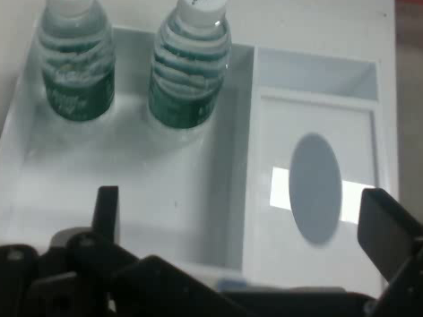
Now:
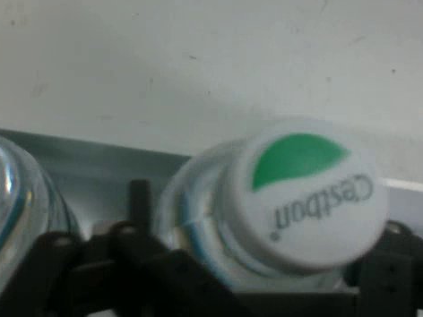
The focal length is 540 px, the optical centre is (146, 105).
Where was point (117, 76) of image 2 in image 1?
[128, 21]
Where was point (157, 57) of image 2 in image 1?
[151, 12]
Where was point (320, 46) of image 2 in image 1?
[243, 7]
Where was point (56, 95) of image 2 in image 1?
hidden
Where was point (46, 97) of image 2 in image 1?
hidden
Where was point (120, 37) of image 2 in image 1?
[129, 1]
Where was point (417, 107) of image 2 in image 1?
[296, 38]
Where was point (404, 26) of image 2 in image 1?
out of view
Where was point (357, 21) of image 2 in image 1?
out of view
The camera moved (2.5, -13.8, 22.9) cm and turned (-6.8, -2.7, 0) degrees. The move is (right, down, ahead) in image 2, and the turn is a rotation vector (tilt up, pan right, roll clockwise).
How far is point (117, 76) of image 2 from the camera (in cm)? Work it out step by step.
Match in image 1: (128, 21)
Lens distortion: small
Corrected for the turn = (128, 21) rotated by (6.8, 2.7, 0) degrees = (153, -46)
Parallax in y = -46 - 76 = -122 px
Pixels from centre = -46 - 105 = -151 px
Depth = (focal length * move down - pixels from centre * move ahead) / parallax = (540 * (-13.8) - (-151) * 22.9) / (-122) = (-7452 - (-3457.9)) / (-122) = -3994.1 / (-122) = 32.7 cm
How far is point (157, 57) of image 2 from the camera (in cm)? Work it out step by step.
Match in image 1: (151, 12)
Lens distortion: small
Corrected for the turn = (151, 12) rotated by (6.8, 2.7, 0) degrees = (177, -56)
Parallax in y = -56 - 57 = -113 px
Pixels from centre = -56 - 105 = -161 px
Depth = (focal length * move down - pixels from centre * move ahead) / parallax = (540 * (-13.8) - (-161) * 22.9) / (-113) = (-7452 - (-3686.9)) / (-113) = -3765.1 / (-113) = 33.3 cm
